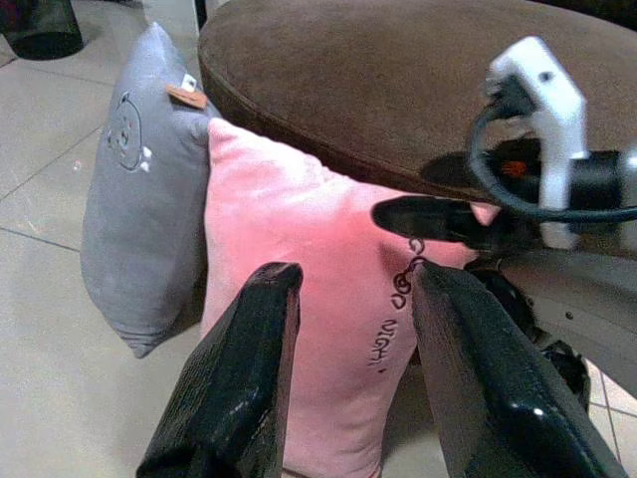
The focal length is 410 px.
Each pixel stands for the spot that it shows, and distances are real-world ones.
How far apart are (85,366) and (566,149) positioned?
0.59m

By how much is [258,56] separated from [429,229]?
0.28m

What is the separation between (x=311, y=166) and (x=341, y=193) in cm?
4.1

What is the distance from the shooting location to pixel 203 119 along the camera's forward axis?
396mm

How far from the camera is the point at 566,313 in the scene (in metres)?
0.30

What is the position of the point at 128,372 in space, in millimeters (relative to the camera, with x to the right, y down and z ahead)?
(-257, 175, 533)

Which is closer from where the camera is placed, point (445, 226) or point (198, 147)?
point (445, 226)

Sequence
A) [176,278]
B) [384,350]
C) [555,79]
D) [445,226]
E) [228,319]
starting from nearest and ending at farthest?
1. [228,319]
2. [555,79]
3. [445,226]
4. [384,350]
5. [176,278]

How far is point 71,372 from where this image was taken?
20.95 inches

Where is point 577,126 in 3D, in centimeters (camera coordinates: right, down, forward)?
(12.0, -5.4, 19.0)

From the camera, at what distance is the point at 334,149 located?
0.38 meters

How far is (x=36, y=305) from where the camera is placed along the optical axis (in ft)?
1.97

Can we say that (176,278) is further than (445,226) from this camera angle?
Yes

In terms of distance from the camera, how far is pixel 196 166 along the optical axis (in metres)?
0.41

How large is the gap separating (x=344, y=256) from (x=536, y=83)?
17.9 cm

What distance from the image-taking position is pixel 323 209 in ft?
1.06

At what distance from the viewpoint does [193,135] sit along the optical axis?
39.3 cm

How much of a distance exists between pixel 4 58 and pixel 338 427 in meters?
1.34

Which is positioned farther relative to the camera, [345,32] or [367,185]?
[345,32]

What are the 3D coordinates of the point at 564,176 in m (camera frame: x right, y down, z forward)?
(0.118, -0.031, 0.196)

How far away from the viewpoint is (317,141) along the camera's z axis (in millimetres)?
388

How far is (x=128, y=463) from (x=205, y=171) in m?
0.34

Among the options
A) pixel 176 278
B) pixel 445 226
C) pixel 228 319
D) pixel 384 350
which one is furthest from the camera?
pixel 176 278
